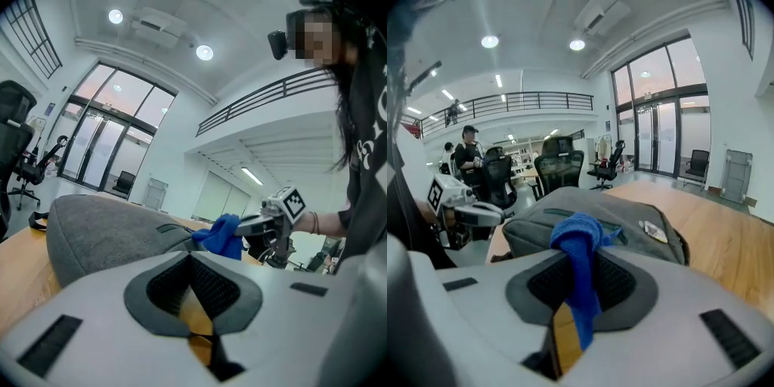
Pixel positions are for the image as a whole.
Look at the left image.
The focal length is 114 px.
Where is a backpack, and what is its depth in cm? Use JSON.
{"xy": [95, 234], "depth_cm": 11.4}
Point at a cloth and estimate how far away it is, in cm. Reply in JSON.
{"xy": [222, 236], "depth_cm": 24.0}
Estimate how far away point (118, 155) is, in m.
3.361
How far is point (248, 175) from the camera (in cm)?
434.0
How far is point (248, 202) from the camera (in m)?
5.904
